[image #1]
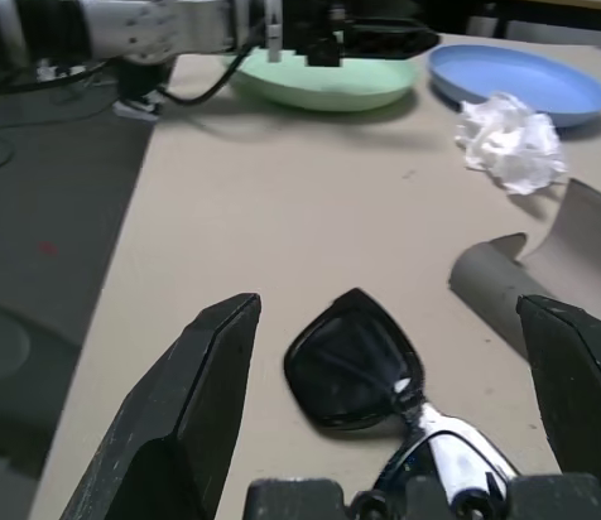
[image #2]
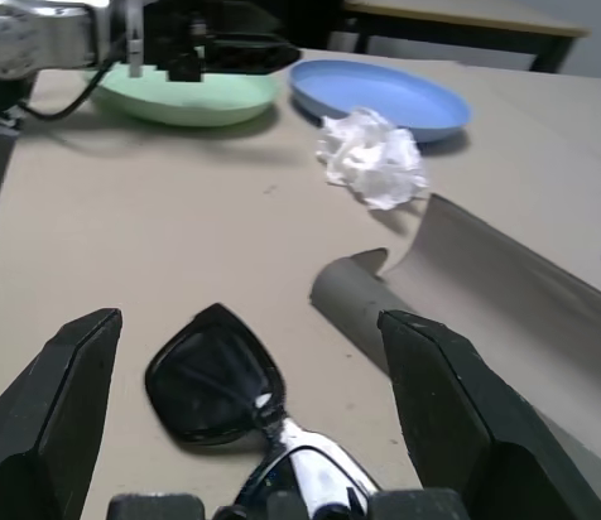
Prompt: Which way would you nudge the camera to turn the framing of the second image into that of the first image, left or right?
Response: left

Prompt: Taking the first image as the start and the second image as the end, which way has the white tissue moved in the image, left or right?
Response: left

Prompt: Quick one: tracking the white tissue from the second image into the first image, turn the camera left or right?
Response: right

